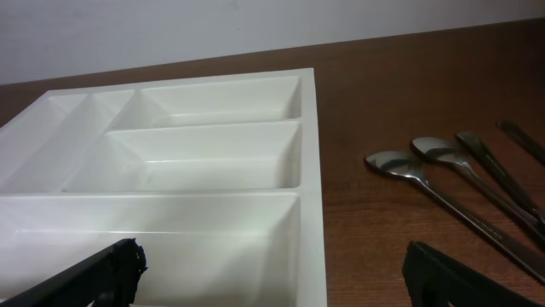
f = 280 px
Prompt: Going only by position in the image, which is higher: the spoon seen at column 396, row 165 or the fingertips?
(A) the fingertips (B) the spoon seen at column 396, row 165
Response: (B) the spoon seen at column 396, row 165

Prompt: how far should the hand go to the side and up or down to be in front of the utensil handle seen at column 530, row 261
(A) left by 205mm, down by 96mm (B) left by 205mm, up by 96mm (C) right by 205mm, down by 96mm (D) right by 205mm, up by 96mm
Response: (C) right by 205mm, down by 96mm

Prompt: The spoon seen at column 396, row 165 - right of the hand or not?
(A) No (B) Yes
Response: (B) Yes

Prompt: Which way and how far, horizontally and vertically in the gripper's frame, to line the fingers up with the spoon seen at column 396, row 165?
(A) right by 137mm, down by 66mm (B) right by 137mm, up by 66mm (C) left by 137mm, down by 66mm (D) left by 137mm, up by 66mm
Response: (A) right by 137mm, down by 66mm

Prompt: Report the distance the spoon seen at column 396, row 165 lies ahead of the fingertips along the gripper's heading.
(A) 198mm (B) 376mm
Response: (A) 198mm

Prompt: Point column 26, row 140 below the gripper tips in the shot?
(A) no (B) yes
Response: (A) no

